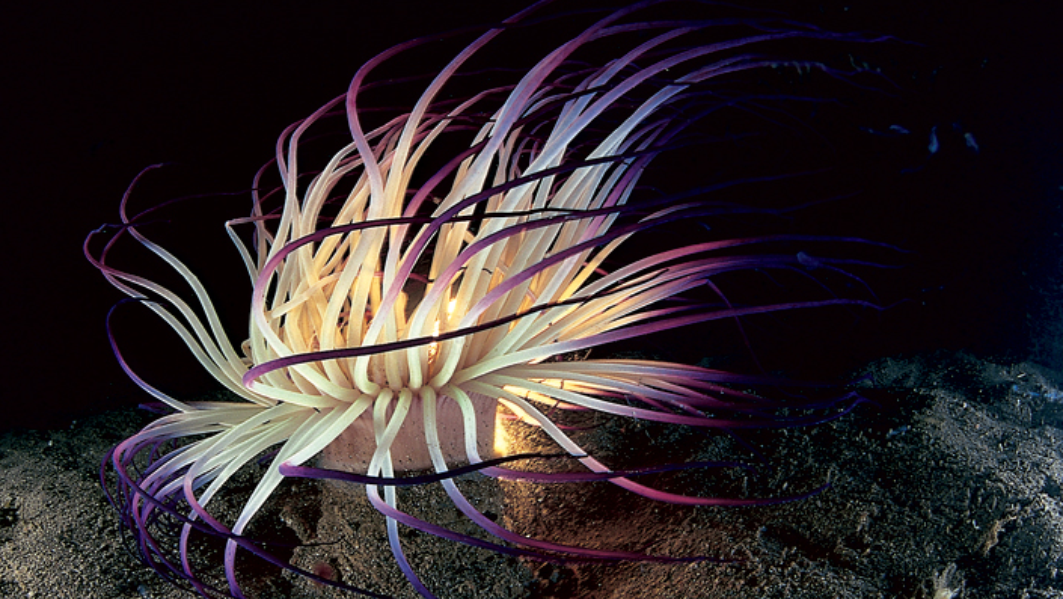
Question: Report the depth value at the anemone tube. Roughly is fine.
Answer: 11 in

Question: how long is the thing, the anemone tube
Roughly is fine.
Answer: 11 in

